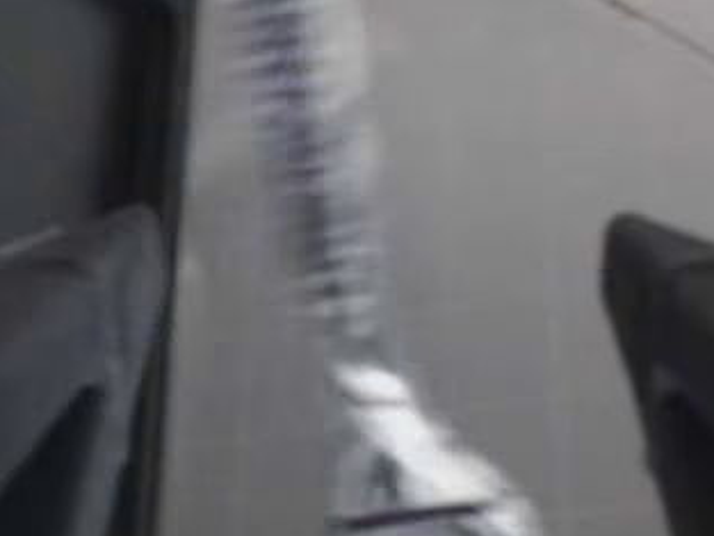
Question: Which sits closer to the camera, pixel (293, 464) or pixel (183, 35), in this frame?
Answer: pixel (293, 464)

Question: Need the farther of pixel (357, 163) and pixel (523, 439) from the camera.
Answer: pixel (357, 163)

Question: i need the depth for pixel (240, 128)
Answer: approximately 30.3 in

